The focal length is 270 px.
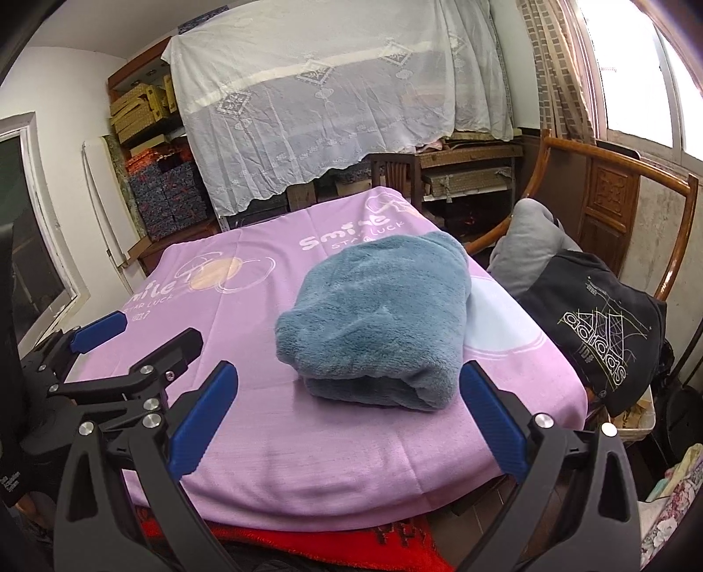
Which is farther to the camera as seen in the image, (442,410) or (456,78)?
(456,78)

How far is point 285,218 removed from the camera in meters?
0.856

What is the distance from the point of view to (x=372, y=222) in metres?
0.665

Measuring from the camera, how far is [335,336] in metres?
0.237

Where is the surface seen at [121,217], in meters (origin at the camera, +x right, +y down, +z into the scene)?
(-1.411, -0.443, 1.204)

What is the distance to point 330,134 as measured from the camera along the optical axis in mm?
1220

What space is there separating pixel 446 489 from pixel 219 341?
1.228ft

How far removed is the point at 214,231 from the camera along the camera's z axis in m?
1.466

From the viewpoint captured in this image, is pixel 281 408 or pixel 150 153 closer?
pixel 281 408

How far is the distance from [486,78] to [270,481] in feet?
5.970

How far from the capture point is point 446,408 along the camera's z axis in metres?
0.228

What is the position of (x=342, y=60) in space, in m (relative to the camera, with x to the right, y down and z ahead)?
(-0.023, -1.164, 1.013)

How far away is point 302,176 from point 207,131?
0.580 metres

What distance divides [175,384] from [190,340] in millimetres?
275

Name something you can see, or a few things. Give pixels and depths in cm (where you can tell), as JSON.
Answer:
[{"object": "wooden chair", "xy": [615, 194]}, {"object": "black hoodie", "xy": [606, 335]}, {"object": "blue fleece", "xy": [378, 321], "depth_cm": 22.5}, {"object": "purple sheet", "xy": [360, 445], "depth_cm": 21.7}]

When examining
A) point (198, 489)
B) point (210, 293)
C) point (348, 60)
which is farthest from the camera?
point (348, 60)

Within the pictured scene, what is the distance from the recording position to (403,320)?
0.221m

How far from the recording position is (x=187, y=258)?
0.765m
